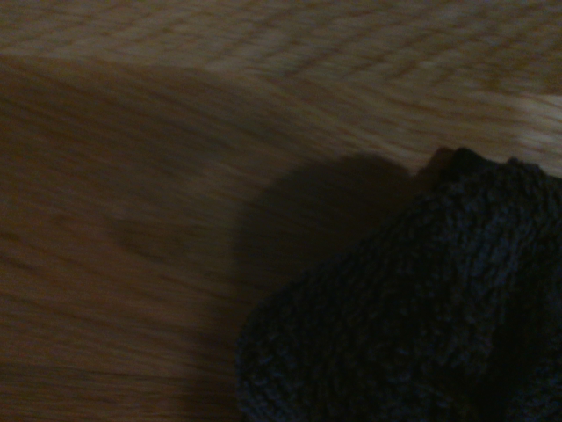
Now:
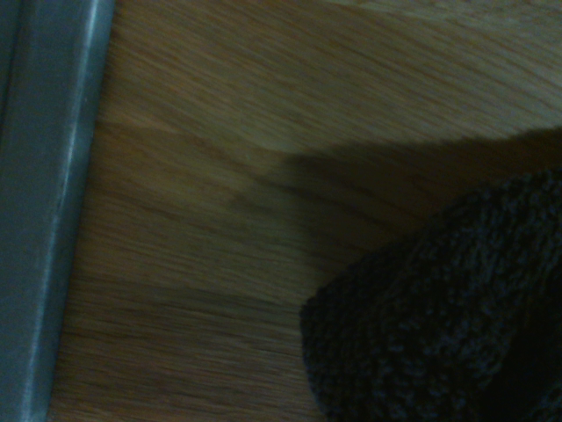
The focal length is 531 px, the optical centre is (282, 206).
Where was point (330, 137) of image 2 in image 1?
out of view
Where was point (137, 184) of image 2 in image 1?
out of view
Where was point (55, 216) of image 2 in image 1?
out of view
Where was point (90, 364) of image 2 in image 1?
out of view
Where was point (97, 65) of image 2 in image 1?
out of view
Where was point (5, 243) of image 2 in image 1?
out of view
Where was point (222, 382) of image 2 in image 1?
out of view
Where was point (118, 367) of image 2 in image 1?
out of view
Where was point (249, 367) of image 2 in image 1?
out of view
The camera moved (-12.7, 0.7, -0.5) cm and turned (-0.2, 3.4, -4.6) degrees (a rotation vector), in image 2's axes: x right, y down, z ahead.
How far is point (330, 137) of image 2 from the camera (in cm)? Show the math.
Same point in image 1: out of view, so can't triangulate
Depth ≈ 17.5 cm
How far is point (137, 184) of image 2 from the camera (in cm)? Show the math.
Same point in image 1: out of view, so can't triangulate
Depth ≈ 17.4 cm
